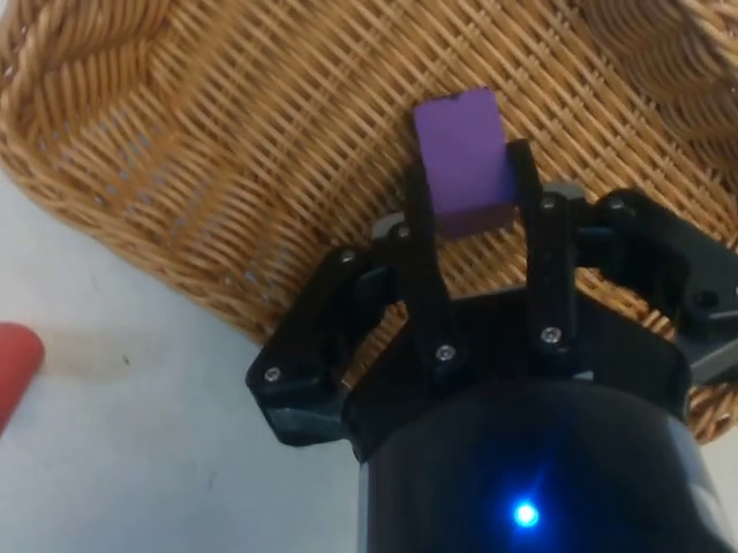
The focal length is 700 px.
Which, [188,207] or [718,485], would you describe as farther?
[718,485]

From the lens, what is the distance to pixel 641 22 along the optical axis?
231 millimetres

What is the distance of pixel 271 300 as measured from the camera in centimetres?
25.8

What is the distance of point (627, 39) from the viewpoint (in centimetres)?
24.6

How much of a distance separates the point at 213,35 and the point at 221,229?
6.9cm

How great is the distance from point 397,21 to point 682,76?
3.92 inches

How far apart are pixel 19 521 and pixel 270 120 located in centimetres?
26.2

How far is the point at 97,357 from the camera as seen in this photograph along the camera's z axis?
325 mm

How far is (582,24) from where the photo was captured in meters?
0.256

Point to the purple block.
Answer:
(462,158)

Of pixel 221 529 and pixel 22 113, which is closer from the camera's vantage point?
pixel 22 113

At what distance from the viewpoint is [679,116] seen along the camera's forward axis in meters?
0.266

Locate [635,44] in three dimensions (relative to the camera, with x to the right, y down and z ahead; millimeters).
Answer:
(92, -85, 245)

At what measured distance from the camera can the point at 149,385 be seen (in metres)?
0.334

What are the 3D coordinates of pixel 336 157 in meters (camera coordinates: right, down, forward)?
(-0.013, -0.051, 0.270)

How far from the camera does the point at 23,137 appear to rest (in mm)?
215

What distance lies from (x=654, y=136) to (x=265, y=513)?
0.268m
